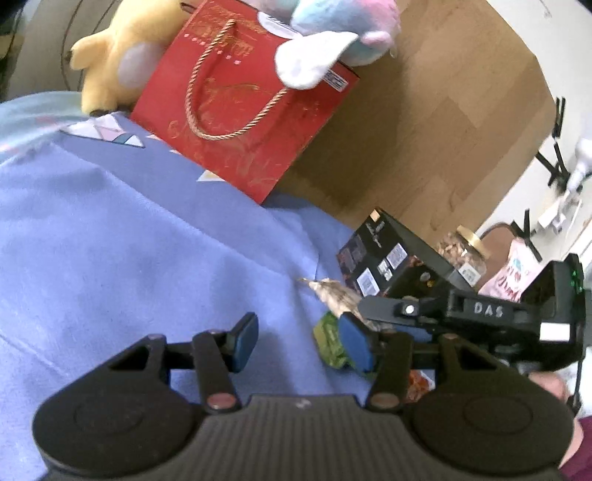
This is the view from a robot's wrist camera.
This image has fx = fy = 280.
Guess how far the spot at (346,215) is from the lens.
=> approximately 0.482 m
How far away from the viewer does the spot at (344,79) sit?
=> approximately 0.253 m
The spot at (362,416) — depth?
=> approximately 0.054 m
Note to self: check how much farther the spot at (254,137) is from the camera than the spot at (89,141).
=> approximately 0.100 m
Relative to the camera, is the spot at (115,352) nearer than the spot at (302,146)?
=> yes
